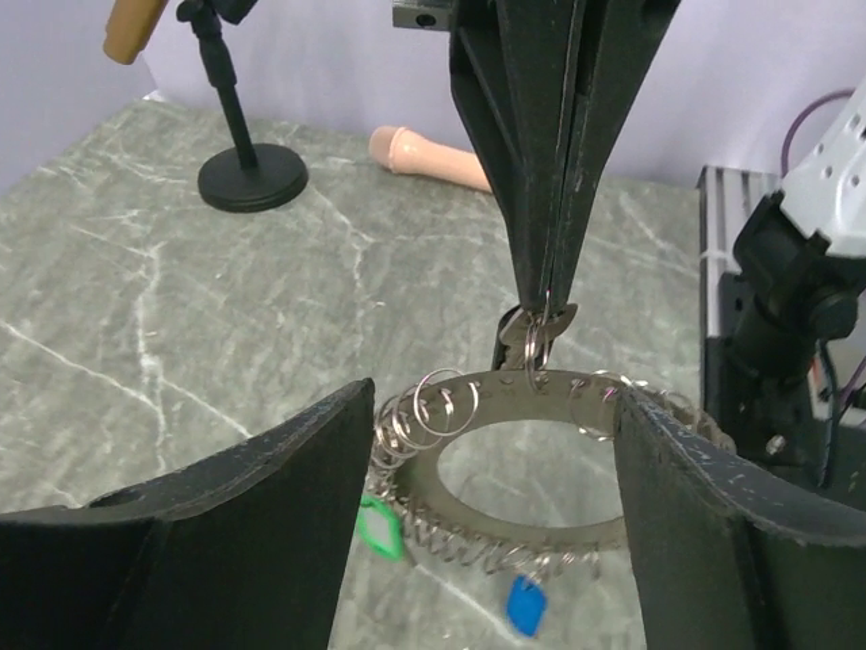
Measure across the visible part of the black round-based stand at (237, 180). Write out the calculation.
True size ~ 10.7 cm
Opposite edges: (199, 186), (306, 170)
Size in the image = sqrt((306 - 199)**2 + (186 - 170)**2) = 108 px
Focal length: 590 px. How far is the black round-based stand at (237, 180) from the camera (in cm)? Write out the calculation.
Distance = focal length * true size / size in the image = 590 * 10.7 / 108 = 58.5 cm
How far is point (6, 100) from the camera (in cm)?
57.9
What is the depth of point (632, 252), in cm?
58.1
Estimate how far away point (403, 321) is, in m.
0.503
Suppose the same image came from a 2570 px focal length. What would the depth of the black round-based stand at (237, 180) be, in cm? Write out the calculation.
Distance = focal length * true size / size in the image = 2570 * 10.7 / 108 = 254.6 cm
